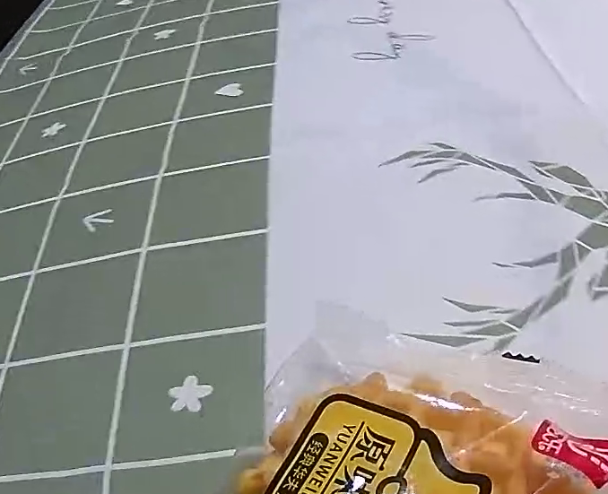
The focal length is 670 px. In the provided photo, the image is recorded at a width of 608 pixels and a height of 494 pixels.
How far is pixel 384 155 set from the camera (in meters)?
0.279

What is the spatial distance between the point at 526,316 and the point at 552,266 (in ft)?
0.084

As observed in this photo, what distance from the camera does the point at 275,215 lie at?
0.260 metres

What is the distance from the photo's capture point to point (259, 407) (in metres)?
0.195

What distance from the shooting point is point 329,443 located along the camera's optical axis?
150 millimetres

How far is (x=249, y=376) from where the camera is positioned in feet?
0.669

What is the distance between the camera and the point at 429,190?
0.258m

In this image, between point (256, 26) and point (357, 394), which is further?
point (256, 26)

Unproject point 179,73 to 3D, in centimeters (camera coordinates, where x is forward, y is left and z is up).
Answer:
(37.0, 7.2, 10.0)

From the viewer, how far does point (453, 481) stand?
0.135 metres

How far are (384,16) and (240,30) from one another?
8.7 cm

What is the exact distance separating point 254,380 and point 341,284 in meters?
0.046

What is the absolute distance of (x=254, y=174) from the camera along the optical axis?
28.3cm

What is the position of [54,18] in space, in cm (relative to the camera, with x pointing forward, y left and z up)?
(49.9, 20.5, 19.2)

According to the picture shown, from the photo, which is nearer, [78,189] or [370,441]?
[370,441]

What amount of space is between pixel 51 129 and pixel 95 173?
0.071 meters

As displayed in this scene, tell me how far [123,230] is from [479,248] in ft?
0.463

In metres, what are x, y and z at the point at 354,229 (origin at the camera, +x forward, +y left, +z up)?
(0.247, -0.018, 0.007)

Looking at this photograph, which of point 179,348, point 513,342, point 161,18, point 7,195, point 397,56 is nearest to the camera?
point 513,342

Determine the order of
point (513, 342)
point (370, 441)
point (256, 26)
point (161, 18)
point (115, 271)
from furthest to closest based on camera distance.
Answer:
point (161, 18) → point (256, 26) → point (115, 271) → point (513, 342) → point (370, 441)

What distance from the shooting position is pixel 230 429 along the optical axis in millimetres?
190

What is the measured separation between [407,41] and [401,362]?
22.3 cm

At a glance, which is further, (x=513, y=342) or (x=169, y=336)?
(x=169, y=336)
